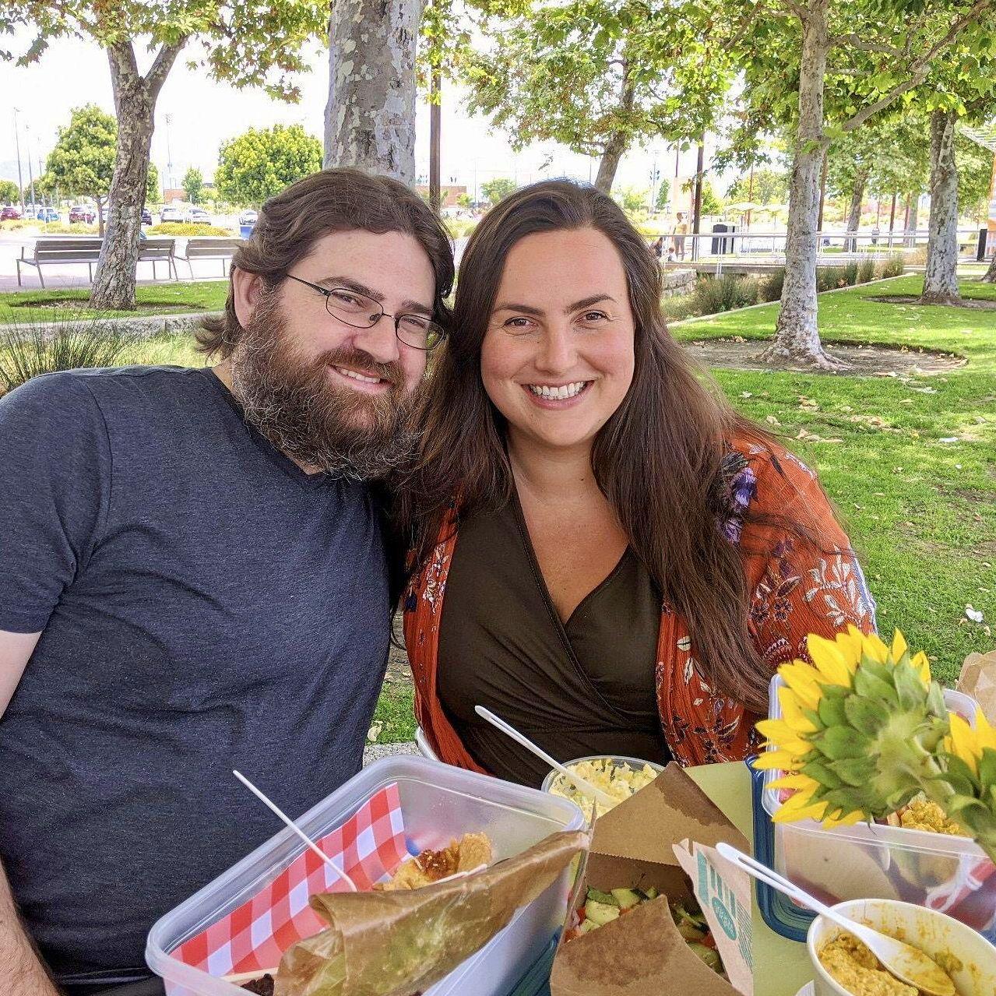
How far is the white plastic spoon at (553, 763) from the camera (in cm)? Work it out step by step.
Edges: (475, 709), (613, 807)
True size across the view ≈ 9.3 cm
Size in the image = √((613 - 475)² + (807 - 709)²) = 169 px
Focal length ≈ 950 px
Depth = focal length · true size / size in the image = 950 · 9.3 / 169 = 52.3 cm
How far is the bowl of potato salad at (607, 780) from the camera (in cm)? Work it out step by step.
Edges: (543, 791), (663, 768)
True size across the view ≈ 7.6 cm
Size in the image = √((663 - 543)² + (791 - 768)²) = 122 px
Depth = focal length · true size / size in the image = 950 · 7.6 / 122 = 59.2 cm
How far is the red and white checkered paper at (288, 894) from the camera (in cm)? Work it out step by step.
Edges: (181, 961), (398, 793)
True size across the view ≈ 12.3 cm
Size in the image = √((398 - 181)² + (961 - 793)²) = 274 px
Depth = focal length · true size / size in the image = 950 · 12.3 / 274 = 42.6 cm
